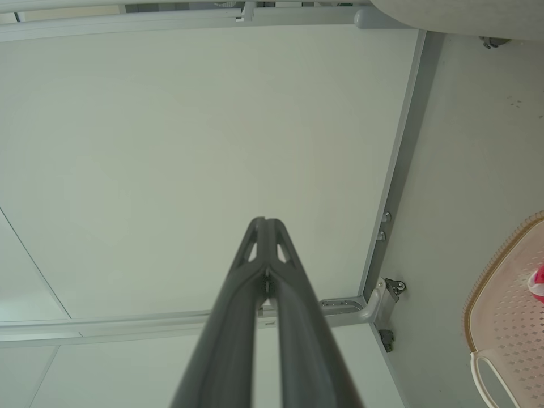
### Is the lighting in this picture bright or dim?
Fairly dim

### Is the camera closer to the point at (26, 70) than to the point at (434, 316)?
yep

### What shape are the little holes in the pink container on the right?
Small and round

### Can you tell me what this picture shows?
A grey gripper points toward large pale panels with metal framing, with caster wheels on a grey floor and part of a pink perforated basket at the right edge.

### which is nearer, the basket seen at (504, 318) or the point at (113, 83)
basket seen at (504, 318)

